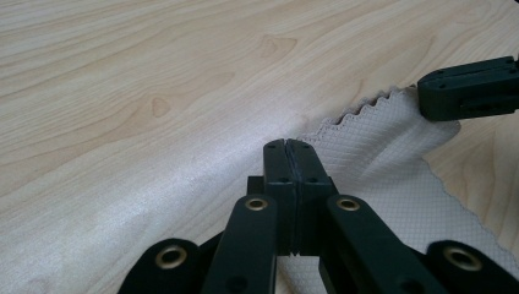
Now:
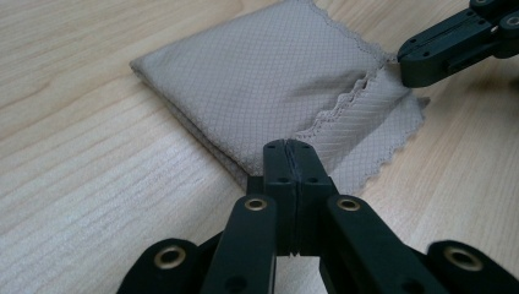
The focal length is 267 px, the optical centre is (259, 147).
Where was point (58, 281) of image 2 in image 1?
out of view
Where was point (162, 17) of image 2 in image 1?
hidden
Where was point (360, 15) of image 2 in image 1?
out of view
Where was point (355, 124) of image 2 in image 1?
moved
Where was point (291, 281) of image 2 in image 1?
out of view
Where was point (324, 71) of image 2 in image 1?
out of view
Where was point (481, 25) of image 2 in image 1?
moved
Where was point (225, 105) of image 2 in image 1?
out of view
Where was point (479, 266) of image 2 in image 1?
on the gripper
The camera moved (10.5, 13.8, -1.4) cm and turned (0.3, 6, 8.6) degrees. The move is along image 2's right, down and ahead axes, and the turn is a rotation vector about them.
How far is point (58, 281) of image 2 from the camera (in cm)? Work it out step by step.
Same point in image 1: out of view, so can't triangulate
Depth ≈ 9.2 cm
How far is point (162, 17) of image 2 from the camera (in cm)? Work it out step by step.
Same point in image 1: hidden, so can't triangulate
Depth ≈ 16.5 cm
